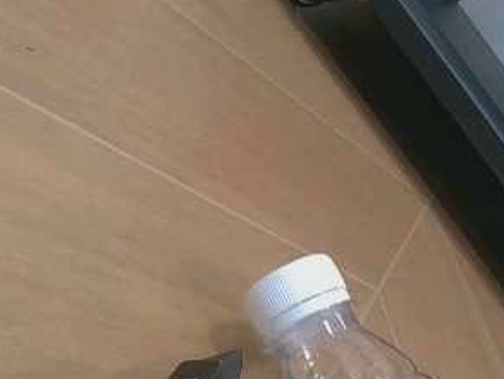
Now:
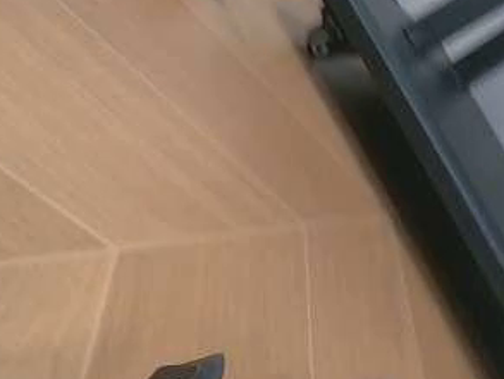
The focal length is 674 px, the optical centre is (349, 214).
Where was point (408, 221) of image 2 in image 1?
[442, 195]
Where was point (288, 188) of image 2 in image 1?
[344, 236]
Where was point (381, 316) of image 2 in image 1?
[474, 366]
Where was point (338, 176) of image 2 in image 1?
[374, 176]
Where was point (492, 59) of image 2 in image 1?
out of view
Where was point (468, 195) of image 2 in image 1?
out of view
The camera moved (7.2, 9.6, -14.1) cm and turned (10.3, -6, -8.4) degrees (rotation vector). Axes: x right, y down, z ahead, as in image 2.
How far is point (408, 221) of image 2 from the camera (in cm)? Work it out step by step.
Same point in image 1: (442, 195)
Lens distortion: small
Corrected for the turn = (442, 195) rotated by (-10.3, 6, 8.4) degrees = (510, 337)
Shift in y = 337 - 221 = 116 px
Pixels from centre = 337 - 214 = 123 px
Depth = (focal length × move down - pixels from centre × move ahead) / shift = (674 × 9.6 - 123 × (-14.1)) / 116 = (6470.4 - (-1734.3)) / 116 = 8204.7 / 116 = 70.7 cm
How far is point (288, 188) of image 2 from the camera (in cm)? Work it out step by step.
Same point in image 1: (344, 236)
Lens distortion: small
Corrected for the turn = (344, 236) rotated by (-10.3, 6, 8.4) degrees = (403, 364)
Shift in y = 364 - 188 = 176 px
Pixels from centre = 364 - 214 = 150 px
Depth = (focal length × move down - pixels from centre × move ahead) / shift = (674 × 9.6 - 150 × (-14.1)) / 176 = (6470.4 - (-2115)) / 176 = 8585.4 / 176 = 48.8 cm
